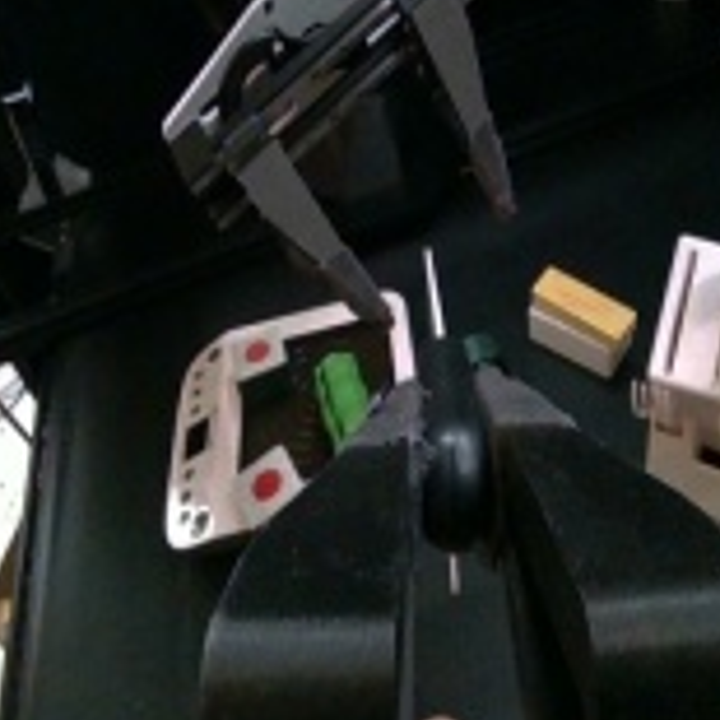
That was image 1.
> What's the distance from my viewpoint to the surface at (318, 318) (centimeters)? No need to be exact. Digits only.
60
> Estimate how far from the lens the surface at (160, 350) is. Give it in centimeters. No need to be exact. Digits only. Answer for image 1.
65
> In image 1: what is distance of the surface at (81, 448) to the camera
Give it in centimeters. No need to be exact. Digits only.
61
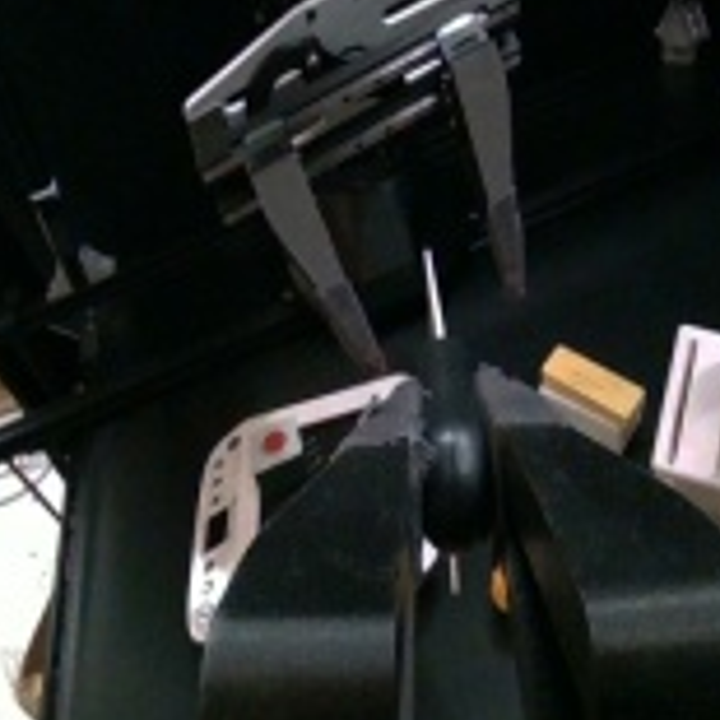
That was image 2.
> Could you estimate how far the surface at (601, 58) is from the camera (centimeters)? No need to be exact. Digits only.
87
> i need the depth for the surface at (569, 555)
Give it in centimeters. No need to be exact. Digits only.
8
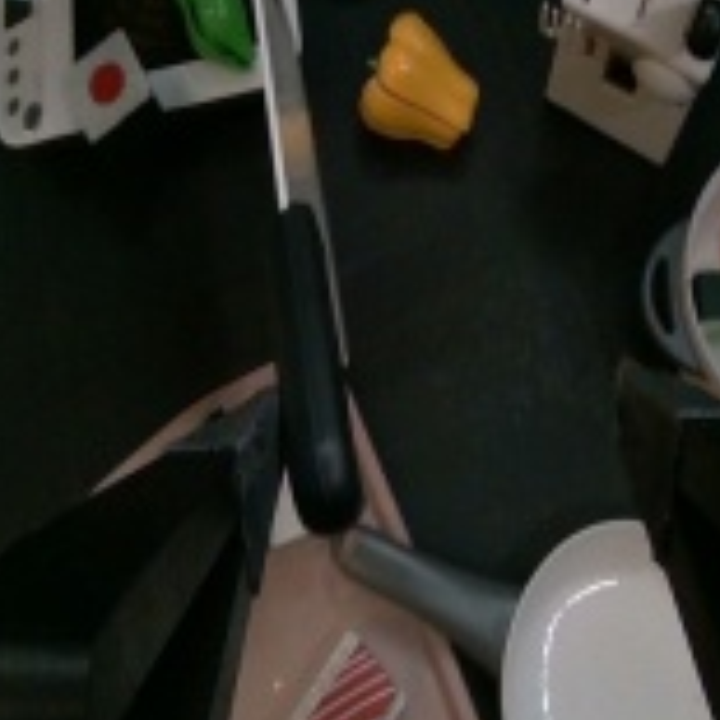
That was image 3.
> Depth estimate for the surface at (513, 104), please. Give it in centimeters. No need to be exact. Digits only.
43
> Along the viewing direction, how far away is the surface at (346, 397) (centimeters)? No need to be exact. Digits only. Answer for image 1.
50
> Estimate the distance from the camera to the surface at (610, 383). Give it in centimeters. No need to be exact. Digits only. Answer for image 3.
39
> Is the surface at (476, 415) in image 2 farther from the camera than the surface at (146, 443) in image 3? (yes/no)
no
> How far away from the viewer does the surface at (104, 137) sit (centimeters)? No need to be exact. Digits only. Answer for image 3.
39
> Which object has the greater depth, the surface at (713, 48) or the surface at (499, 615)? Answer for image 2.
surface at (713, 48)
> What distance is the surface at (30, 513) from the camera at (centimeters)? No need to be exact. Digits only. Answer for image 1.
58
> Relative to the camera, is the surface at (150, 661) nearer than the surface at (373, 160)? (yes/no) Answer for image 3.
yes
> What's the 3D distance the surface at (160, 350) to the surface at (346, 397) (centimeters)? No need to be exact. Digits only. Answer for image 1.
23
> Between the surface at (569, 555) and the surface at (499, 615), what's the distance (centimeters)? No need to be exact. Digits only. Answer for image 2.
43
